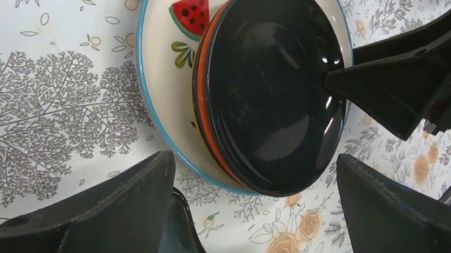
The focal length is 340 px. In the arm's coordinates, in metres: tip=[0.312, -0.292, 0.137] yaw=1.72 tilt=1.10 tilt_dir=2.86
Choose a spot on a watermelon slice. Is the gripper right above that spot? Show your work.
Watermelon slice: at (189, 12)
Where the gripper would land: (151, 153)
Offset right in the image: about 0.014 m
Offset up in the image: about 0.097 m
Image right, in the arm's axes = (cos(yaw), sin(yaw)) = (cos(1.72), sin(1.72)) = (-0.149, 0.989)
Image up, in the arm's axes = (-sin(yaw), cos(yaw)) = (-0.989, -0.149)
Move = offset right * image right + offset up * image up = 0.014 * (-0.149, 0.989) + 0.097 * (-0.989, -0.149) = (-0.098, -0.001) m
Target = tip + move = (0.312, -0.292) + (-0.098, -0.001) = (0.214, -0.293) m
Distance to move = sqrt((-0.098)^2 + (-0.001)^2) = 0.098 m
Lined up (within 0.02 m)? 0.098 >= 0.02, so no
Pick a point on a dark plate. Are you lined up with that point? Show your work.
Dark plate: at (276, 120)
Where the gripper would land: (151, 153)
Offset right in the image: about 0.076 m
Offset up in the image: about 0.025 m
Image right, in the arm's axes = (cos(yaw), sin(yaw)) = (cos(1.72), sin(1.72)) = (-0.149, 0.989)
Image up, in the arm's axes = (-sin(yaw), cos(yaw)) = (-0.989, -0.149)
Move = offset right * image right + offset up * image up = 0.076 * (-0.149, 0.989) + 0.025 * (-0.989, -0.149) = (-0.036, 0.071) m
Target = tip + move = (0.312, -0.292) + (-0.036, 0.071) = (0.276, -0.221) m
Distance to move = sqrt((-0.036)^2 + 0.071^2) = 0.080 m
Lined up (within 0.02 m)? 0.080 >= 0.02, so no
